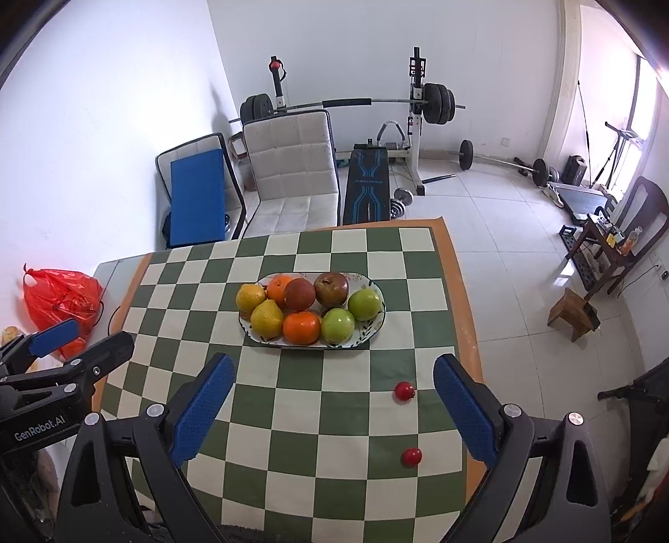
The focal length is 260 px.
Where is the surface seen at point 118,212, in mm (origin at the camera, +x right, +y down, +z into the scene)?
(-912, -305, 792)

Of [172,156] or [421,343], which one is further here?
[172,156]

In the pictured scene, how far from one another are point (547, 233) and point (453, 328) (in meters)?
1.824

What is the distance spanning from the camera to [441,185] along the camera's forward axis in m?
1.841

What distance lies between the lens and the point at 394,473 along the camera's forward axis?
0.306 metres

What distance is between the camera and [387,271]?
0.523 m

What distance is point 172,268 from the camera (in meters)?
0.608

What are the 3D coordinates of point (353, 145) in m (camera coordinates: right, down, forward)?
(0.189, -1.198, 2.015)

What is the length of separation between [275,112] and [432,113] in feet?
3.656

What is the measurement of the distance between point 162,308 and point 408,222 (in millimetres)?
645

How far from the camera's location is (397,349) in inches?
16.78

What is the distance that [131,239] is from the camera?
2.914 feet

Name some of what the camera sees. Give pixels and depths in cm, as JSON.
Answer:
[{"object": "plate", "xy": [374, 330], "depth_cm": 42.5}]

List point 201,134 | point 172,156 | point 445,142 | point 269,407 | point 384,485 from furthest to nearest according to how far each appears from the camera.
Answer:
point 445,142 → point 201,134 → point 172,156 → point 269,407 → point 384,485

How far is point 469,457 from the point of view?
0.975 ft

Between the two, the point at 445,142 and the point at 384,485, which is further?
the point at 445,142

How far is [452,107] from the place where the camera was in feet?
4.210

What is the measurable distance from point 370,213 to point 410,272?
1.078m
